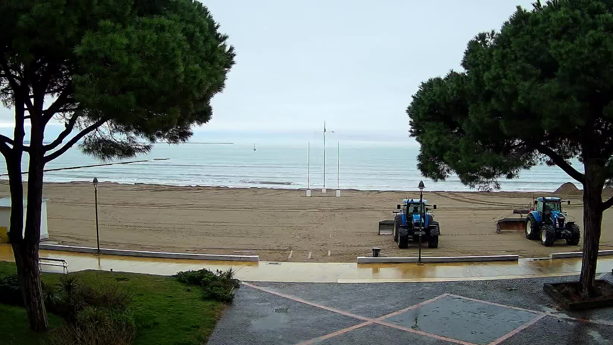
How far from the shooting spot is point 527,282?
12404 millimetres

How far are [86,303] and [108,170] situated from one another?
68109 mm

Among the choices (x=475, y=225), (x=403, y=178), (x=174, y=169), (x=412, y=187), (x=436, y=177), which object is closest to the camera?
(x=436, y=177)

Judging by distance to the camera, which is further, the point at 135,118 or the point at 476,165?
the point at 476,165

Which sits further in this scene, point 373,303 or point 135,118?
point 373,303

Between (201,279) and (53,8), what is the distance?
7.35 m

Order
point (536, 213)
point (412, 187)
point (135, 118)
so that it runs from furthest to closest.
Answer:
point (412, 187)
point (536, 213)
point (135, 118)

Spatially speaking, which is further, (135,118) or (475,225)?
(475,225)

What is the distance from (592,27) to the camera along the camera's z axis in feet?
28.8

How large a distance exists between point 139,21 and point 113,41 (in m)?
0.88

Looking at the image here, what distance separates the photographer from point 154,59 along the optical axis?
6.65 meters

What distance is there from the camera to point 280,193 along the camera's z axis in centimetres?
4182

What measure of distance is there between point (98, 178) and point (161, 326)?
56.8m

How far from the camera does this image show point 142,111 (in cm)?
685

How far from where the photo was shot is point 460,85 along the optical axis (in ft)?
34.5

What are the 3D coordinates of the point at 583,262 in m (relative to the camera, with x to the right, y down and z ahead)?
(6.24, 2.04, 10.82)

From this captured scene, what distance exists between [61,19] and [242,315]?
636 centimetres

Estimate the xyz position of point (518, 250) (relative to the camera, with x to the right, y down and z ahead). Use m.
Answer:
(8.28, 3.03, 18.79)

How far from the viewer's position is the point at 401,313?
1018 centimetres

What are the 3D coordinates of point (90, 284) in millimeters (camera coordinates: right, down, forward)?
(-4845, 2512, 11104)

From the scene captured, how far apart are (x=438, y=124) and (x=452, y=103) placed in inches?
22.5

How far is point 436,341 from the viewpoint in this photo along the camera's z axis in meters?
8.71

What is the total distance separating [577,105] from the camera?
28.0 feet
